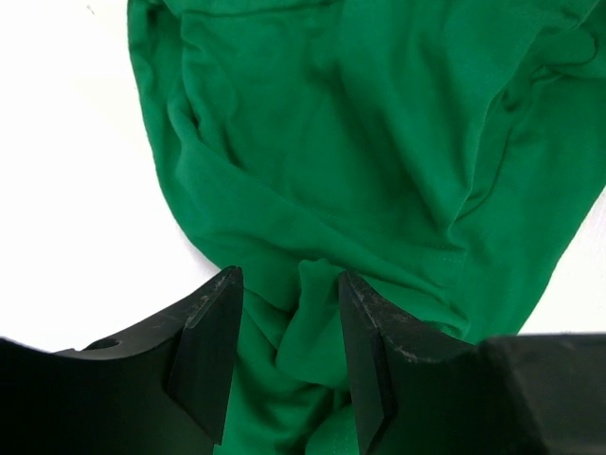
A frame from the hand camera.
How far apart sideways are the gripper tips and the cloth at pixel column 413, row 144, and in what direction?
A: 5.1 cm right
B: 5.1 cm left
A
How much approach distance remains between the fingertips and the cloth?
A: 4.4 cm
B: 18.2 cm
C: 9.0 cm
A
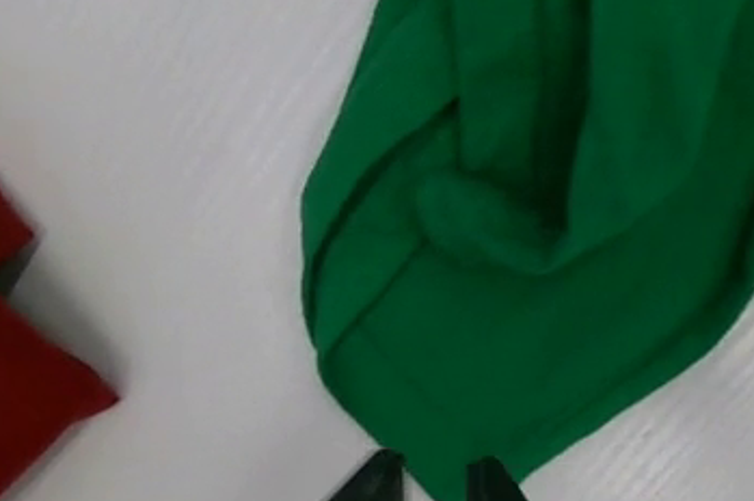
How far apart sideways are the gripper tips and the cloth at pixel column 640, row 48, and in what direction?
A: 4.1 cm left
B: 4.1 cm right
B
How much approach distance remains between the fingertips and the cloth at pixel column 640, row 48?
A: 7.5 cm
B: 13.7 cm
A
